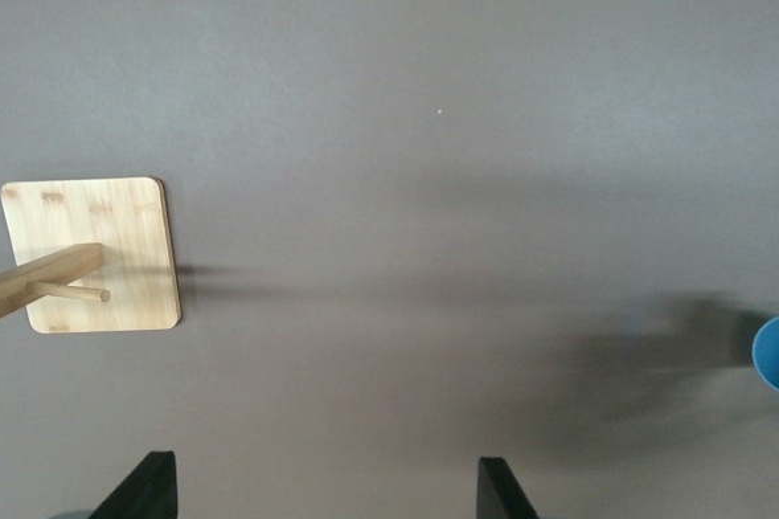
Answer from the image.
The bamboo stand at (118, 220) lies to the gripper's left.
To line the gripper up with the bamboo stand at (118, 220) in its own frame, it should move 234 millimeters left and 103 millimeters up.
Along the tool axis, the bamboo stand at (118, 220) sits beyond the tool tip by 361 millimeters.
